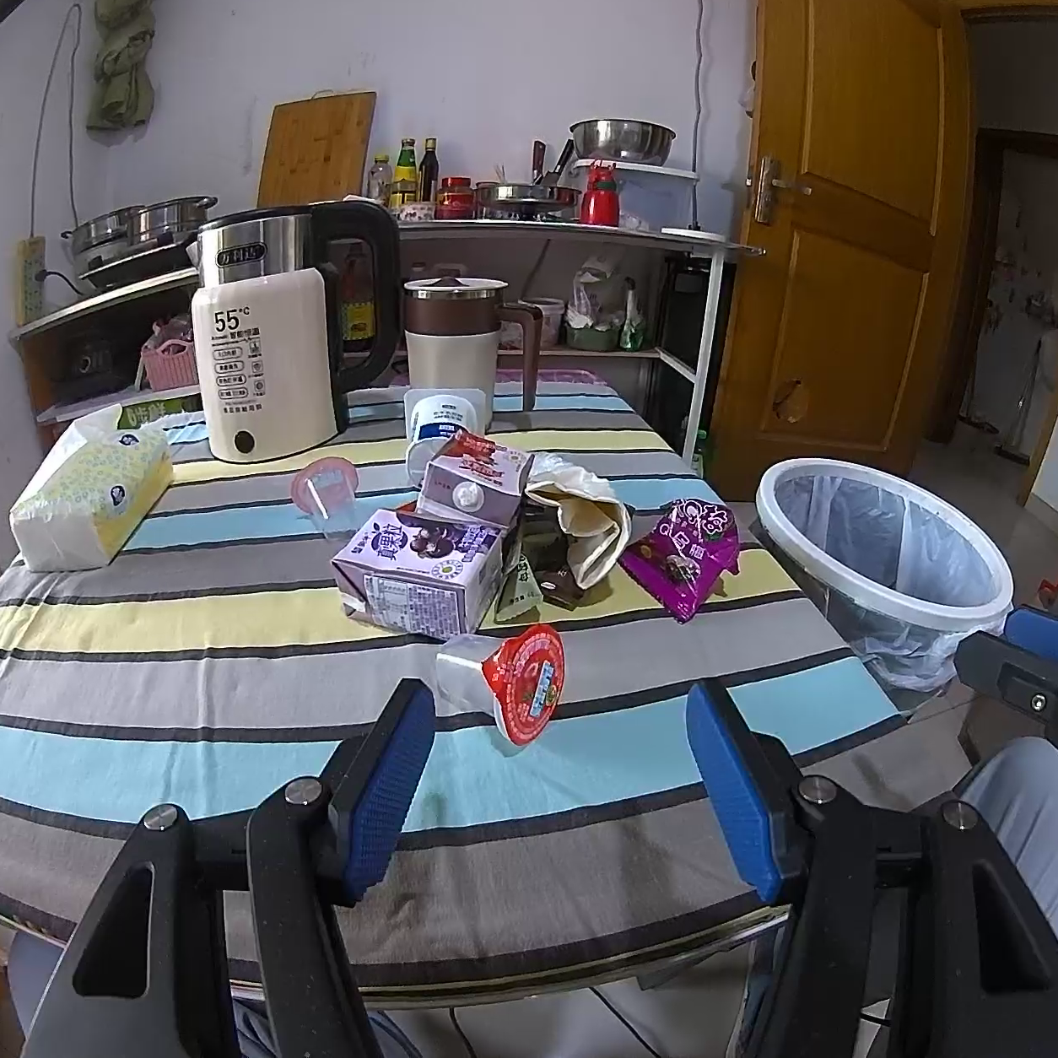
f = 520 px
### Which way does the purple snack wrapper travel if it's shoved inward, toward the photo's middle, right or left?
left

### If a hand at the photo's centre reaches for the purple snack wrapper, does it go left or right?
right

